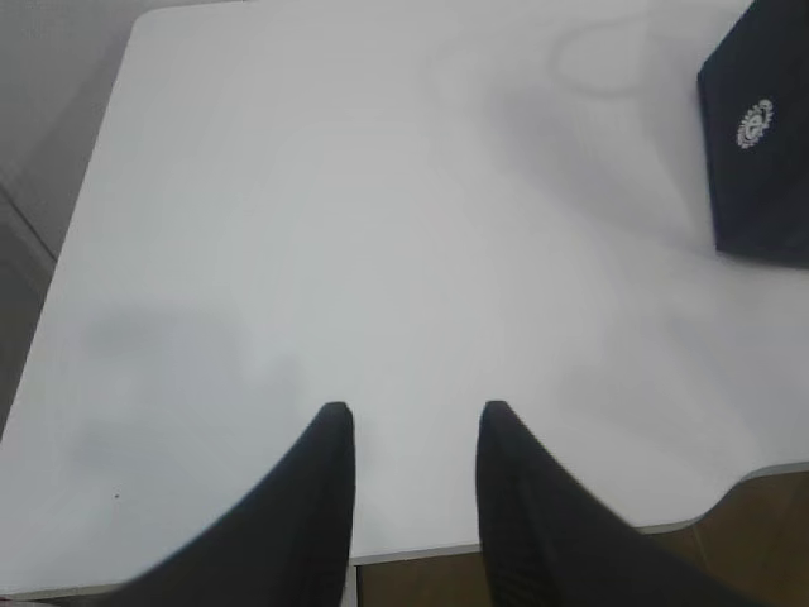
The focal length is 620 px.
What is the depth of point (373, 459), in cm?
38.4
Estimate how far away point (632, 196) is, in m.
0.52
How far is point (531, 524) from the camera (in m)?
0.08
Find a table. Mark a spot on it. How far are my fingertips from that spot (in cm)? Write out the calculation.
Where the fingertips would meet: at (418, 466), depth ≈ 12.0 cm
Table: at (316, 253), depth ≈ 48.4 cm
Ahead = object depth - fingertip depth = 48.4 - 12.0 = 36.4 cm
Right of the fingertips ≈ -7.1 cm
Down from the fingertips ≈ -5.8 cm
Total distance = sqrt(ahead^2 + right^2 + down^2) = sqrt(36.4^2 + (-7.1)^2 + (-5.8)^2) = 37.5 cm
